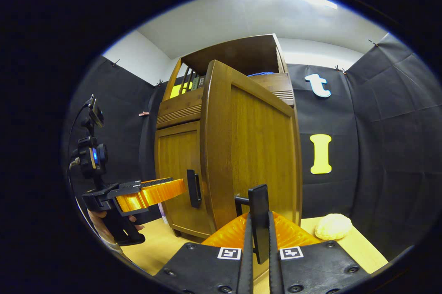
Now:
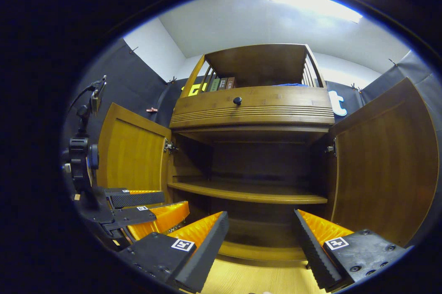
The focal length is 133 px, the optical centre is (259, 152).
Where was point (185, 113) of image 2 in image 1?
[166, 115]
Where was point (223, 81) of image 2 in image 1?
[201, 79]
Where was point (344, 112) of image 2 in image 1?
[328, 93]
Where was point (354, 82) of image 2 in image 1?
[338, 64]
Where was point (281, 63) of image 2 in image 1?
[255, 54]
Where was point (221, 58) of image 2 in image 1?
[197, 58]
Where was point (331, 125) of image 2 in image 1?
[292, 107]
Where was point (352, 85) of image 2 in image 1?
[336, 67]
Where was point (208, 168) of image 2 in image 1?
hidden
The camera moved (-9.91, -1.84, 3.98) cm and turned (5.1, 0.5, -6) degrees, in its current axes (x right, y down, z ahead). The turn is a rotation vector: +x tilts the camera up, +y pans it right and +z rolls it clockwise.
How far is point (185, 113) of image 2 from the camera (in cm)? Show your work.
Same point in image 1: (166, 115)
Lens distortion: too large to triangulate
Depth: about 41.9 cm
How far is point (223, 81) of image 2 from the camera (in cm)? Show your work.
Same point in image 1: (201, 79)
Lens distortion: too large to triangulate
Depth: about 69.6 cm
